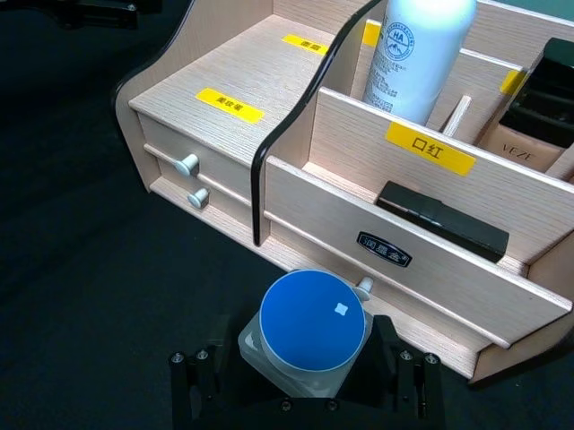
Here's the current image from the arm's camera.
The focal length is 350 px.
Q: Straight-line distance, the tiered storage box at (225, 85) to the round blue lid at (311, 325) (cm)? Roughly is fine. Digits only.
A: 17
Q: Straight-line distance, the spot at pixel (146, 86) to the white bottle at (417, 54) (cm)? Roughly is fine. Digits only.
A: 17
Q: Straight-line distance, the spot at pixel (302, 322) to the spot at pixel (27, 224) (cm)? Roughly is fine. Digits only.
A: 23
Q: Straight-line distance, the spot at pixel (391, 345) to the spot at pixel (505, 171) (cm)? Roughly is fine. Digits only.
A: 11
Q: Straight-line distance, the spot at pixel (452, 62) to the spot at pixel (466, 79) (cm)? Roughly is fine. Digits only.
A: 4
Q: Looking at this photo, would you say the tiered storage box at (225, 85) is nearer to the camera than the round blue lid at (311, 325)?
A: no
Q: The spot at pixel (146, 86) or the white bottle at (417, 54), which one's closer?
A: white bottle at (417, 54)
